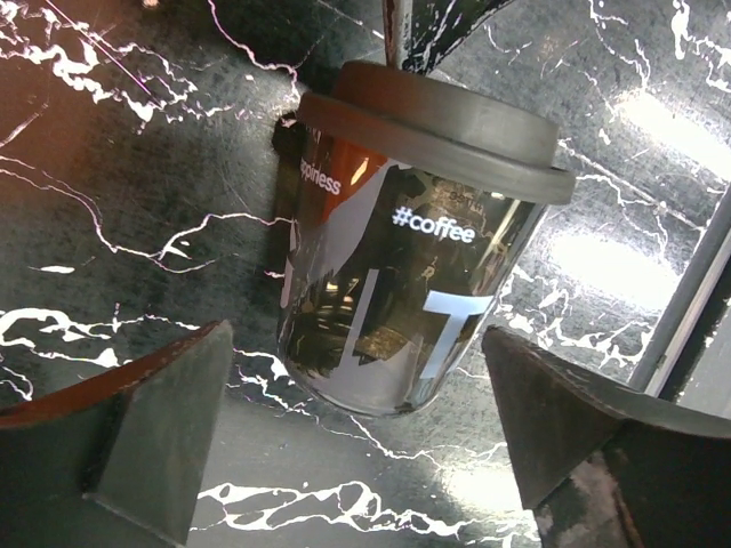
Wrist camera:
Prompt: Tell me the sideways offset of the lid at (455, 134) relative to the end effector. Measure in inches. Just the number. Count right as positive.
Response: 0.9

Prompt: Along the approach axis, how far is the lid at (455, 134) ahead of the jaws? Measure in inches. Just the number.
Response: 0.6

